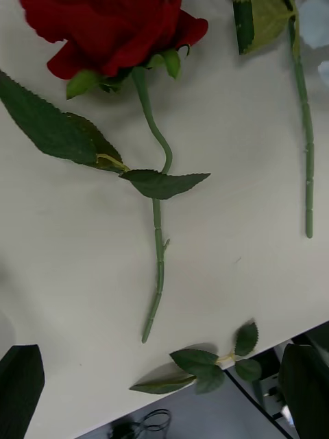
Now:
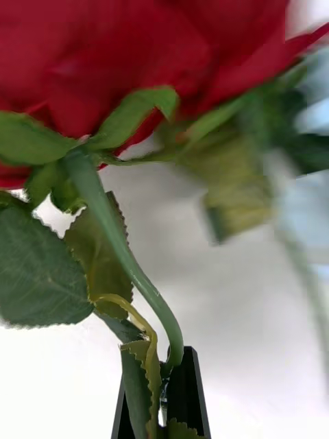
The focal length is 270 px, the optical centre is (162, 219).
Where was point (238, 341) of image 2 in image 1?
[244, 168]
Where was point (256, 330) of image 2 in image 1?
[259, 159]
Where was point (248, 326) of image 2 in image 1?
[254, 154]
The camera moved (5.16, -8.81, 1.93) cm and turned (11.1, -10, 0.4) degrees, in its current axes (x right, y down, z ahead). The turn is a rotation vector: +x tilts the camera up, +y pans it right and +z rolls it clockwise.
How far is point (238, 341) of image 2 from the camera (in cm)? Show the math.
In image 1: (244, 168)
Lens distortion: small
Corrected for the turn = (244, 168) rotated by (-11.1, 10, -0.4) degrees = (297, 219)
Shift in y = 219 - 341 = -122 px
Pixels from centre = 219 - 219 = 0 px
Depth = (focal length × move down - pixels from centre × move ahead) / shift = (270 × (-8.81) - 0 × 1.93) / (-122) = (-2378.7 - 0) / (-122) = -2378.7 / (-122) = 19.5 cm
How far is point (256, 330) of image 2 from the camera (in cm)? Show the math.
In image 1: (259, 159)
Lens distortion: small
Corrected for the turn = (259, 159) rotated by (-11.1, 10, -0.4) degrees = (313, 209)
Shift in y = 209 - 330 = -121 px
Pixels from centre = 209 - 219 = -10 px
Depth = (focal length × move down - pixels from centre × move ahead) / shift = (270 × (-8.81) - (-10) × 1.93) / (-121) = (-2378.7 - (-19.3)) / (-121) = -2359.4 / (-121) = 19.5 cm
